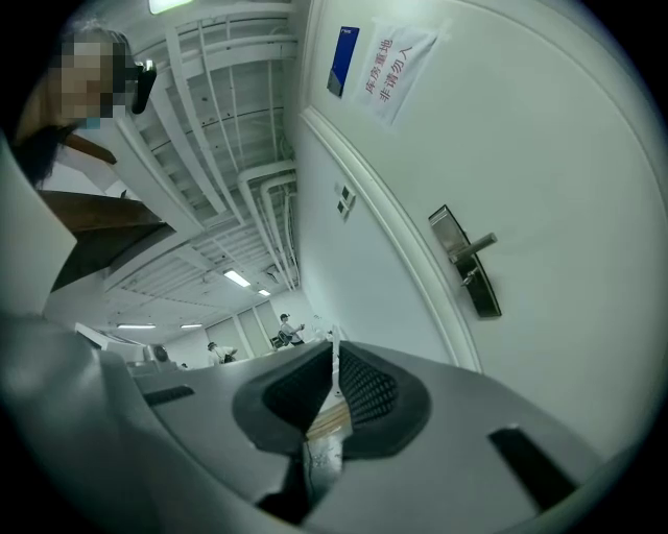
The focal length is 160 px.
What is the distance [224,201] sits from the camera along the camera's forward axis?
4.392 ft

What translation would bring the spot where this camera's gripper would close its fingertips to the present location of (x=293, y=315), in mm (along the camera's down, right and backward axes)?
(1208, -1054, -3792)

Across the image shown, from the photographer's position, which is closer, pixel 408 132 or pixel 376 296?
pixel 408 132

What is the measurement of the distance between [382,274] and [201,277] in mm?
2915

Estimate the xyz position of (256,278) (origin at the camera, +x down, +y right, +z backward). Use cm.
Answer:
(28.2, -177.9, -334.9)

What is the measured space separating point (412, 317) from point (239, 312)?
14.751 feet

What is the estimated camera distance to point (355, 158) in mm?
561

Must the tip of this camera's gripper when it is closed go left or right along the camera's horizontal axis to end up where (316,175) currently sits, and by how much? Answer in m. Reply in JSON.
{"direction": "left", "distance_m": 0.114}

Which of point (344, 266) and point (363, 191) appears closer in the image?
point (363, 191)

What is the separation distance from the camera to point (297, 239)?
2.45 m

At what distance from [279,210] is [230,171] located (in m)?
0.82

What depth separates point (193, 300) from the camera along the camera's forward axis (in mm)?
2609

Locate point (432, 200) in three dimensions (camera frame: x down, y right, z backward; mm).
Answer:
(-180, 266, -374)

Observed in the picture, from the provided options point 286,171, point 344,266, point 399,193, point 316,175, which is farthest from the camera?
point 286,171

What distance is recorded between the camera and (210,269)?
2236 millimetres

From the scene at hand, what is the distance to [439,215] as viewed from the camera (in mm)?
368

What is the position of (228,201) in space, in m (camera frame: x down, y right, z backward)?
(-0.604, -0.997, -1.250)

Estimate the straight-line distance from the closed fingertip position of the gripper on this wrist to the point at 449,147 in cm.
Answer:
45.2

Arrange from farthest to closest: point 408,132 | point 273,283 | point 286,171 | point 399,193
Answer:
point 273,283
point 286,171
point 399,193
point 408,132

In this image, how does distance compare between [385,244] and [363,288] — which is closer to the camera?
[385,244]

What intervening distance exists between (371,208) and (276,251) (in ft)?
7.93

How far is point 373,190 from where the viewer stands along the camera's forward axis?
1.819 feet

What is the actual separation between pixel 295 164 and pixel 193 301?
3.42 meters

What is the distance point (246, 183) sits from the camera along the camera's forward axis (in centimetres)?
114.1

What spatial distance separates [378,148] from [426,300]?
55.3 centimetres

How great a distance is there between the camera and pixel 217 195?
3.847 ft

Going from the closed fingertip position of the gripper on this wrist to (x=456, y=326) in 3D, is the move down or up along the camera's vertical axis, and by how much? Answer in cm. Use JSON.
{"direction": "down", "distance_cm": 15.1}
